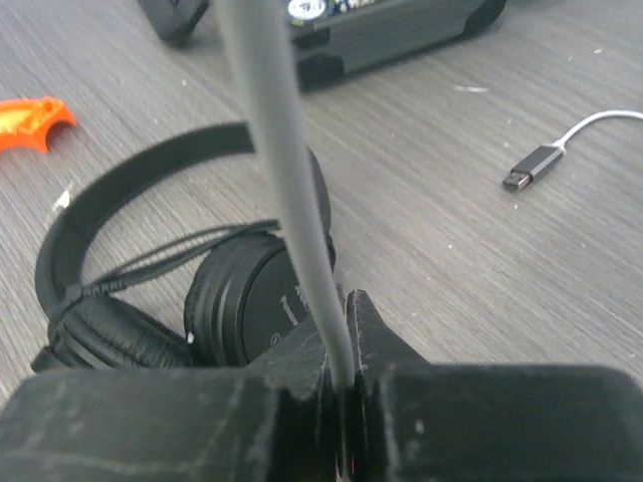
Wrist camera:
### In image coordinates, is the black headphones located right or left of the USB plug?
left

### With the USB plug as the destination, does the black headphones travel closer to the camera or farther from the camera?
farther

### To put the headband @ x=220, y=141 where the USB plug is, should it go right or left in the photo?
right

### Image-space vertical direction of the black headphones relative to the USB plug: up or down?
down

